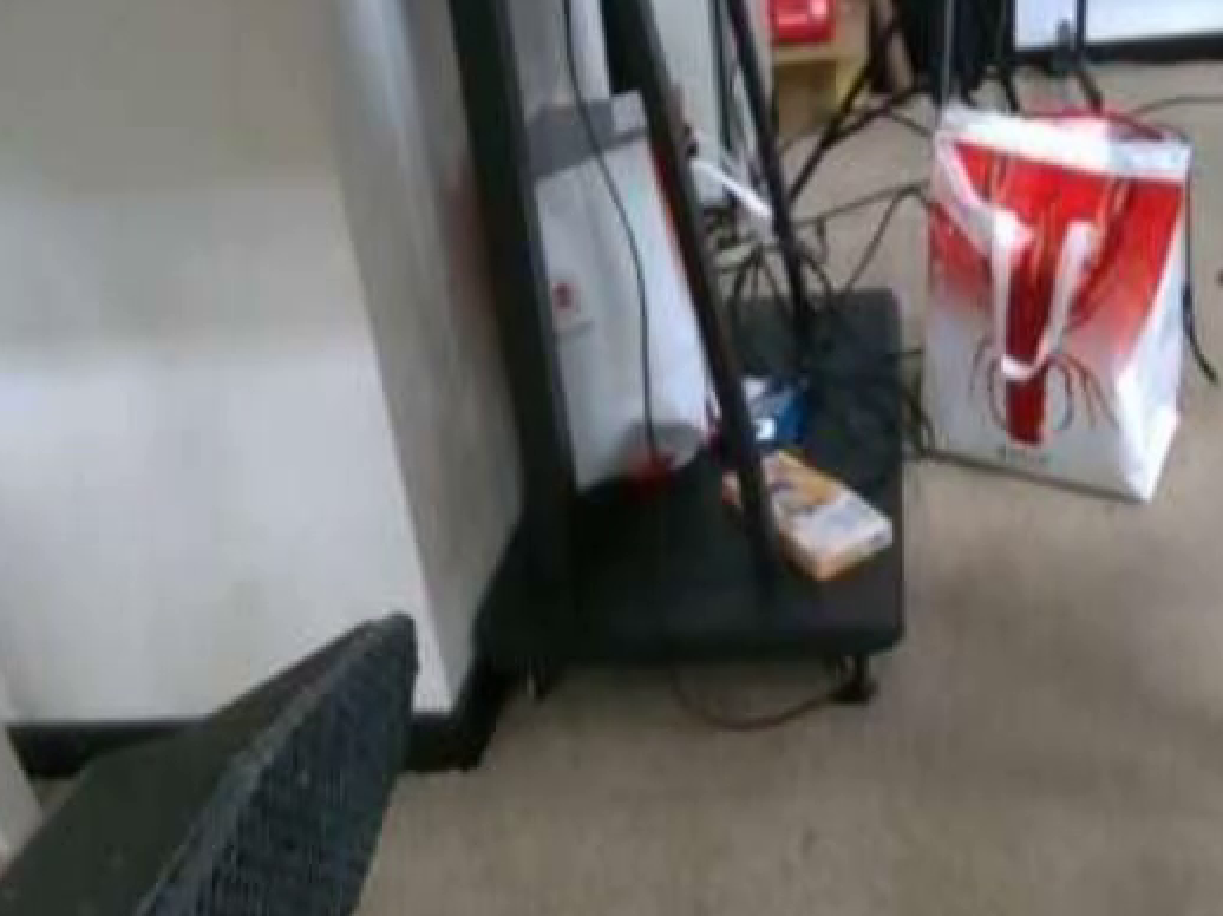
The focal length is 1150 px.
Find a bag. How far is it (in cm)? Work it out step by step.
Pixel: (1058, 213)
Edges: (929, 299), (1184, 309)
Span in the image = sqrt((1184 - 929)^2 + (309 - 299)^2) = 255 px
Physical span: about 28.7 cm
Distance = focal length * physical span / span in the image = 1150 * 28.7 / 255 = 129.4 cm
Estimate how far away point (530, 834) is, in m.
1.012
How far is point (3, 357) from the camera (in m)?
0.940
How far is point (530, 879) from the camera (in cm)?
97.5
